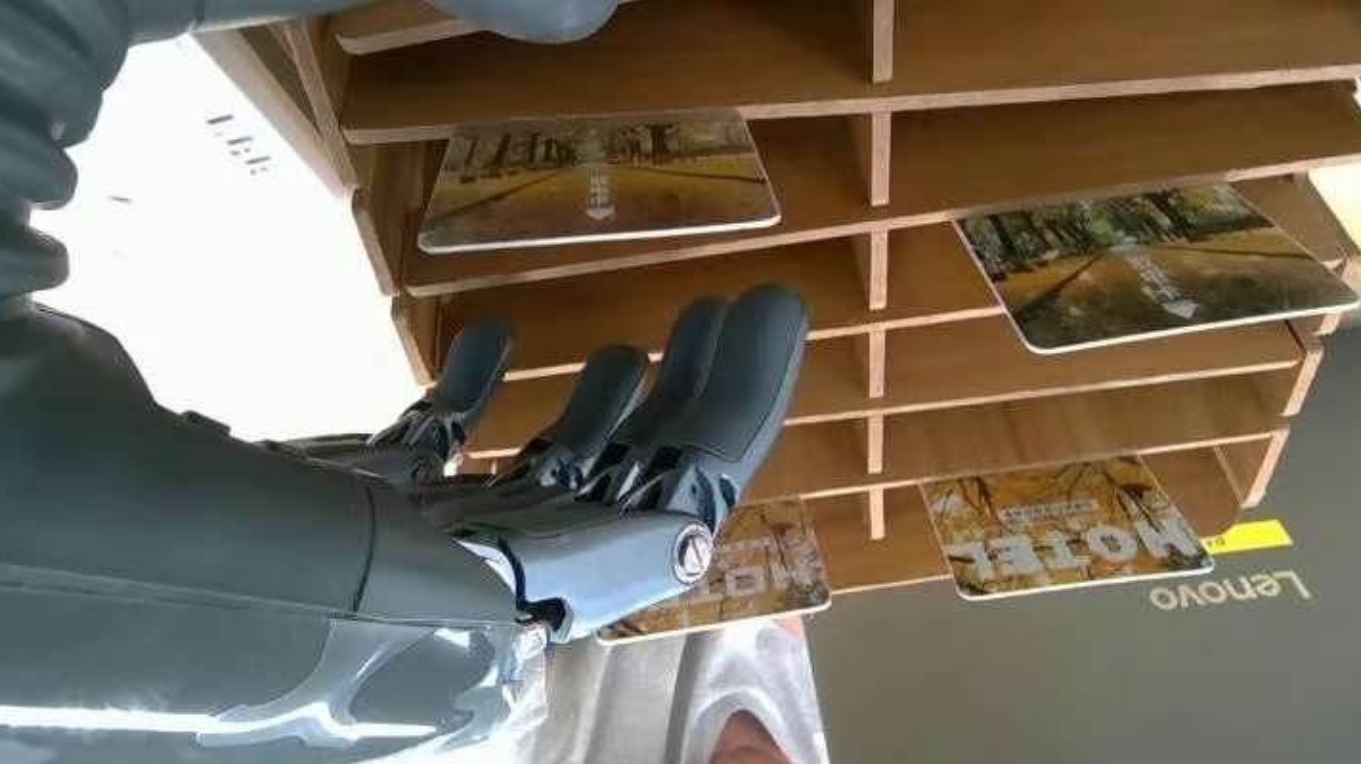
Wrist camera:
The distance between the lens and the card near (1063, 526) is 19 cm.
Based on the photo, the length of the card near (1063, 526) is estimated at 5 cm.
